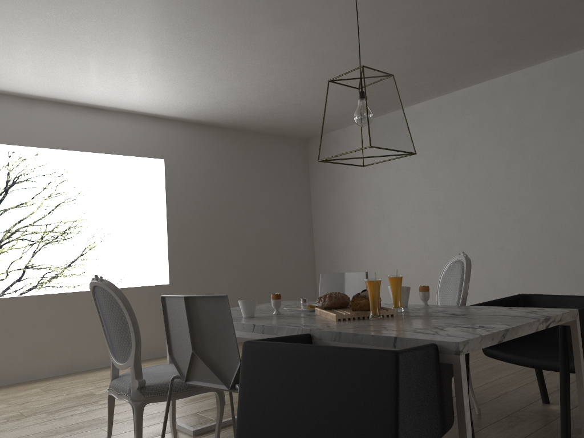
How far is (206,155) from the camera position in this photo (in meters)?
5.47

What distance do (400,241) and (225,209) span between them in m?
1.92

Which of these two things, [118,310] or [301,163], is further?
[301,163]

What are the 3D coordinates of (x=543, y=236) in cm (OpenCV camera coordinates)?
(211, 15, 425)

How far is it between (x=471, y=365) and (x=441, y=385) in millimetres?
2457

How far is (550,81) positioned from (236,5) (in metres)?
2.76

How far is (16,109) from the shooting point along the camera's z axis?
14.0 feet

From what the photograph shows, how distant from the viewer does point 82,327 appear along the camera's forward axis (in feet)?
14.6

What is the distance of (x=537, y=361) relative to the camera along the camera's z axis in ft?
7.44

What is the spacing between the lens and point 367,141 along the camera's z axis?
5722mm

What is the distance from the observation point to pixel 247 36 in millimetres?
3437

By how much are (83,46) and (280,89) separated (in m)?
1.71

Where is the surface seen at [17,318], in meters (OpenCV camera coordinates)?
(-2.23, 0.81, 4.12)

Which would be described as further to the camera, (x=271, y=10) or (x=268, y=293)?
(x=268, y=293)

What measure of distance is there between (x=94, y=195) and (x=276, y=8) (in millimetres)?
2905

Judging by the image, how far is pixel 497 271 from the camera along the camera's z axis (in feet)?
14.9

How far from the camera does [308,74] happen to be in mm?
4213

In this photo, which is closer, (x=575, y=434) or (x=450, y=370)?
(x=450, y=370)

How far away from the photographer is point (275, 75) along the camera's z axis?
4181mm

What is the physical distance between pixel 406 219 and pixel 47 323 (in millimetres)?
3532

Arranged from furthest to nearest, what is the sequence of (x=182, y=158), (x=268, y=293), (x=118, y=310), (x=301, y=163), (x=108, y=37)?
(x=301, y=163) → (x=268, y=293) → (x=182, y=158) → (x=108, y=37) → (x=118, y=310)

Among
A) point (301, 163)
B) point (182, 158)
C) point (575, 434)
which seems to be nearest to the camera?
point (575, 434)

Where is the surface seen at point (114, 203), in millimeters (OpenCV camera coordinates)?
(-1814, -154, 5165)
